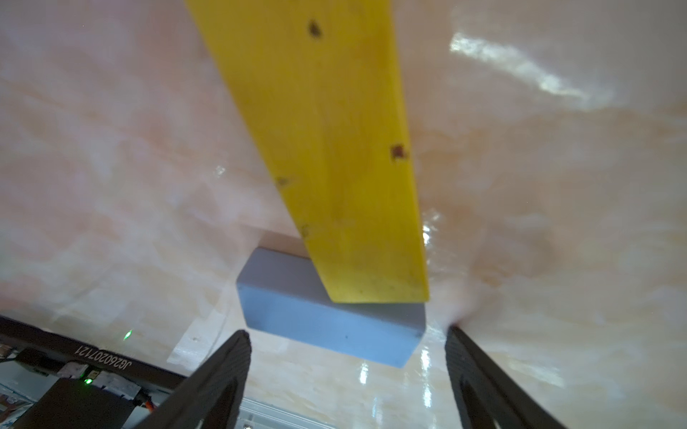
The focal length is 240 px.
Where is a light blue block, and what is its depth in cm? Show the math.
Position in the image: (290, 309)
Opposite edges: (237, 282), (423, 333)
Size in pixels = √((423 - 237)² + (333 - 282)²) = 193 px
Real size ≈ 6.2 cm
Distance = focal length · real size / size in pixels = 240 · 6.2 / 193 = 7.7 cm
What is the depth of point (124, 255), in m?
0.114
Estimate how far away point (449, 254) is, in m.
0.077
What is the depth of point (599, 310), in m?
0.079
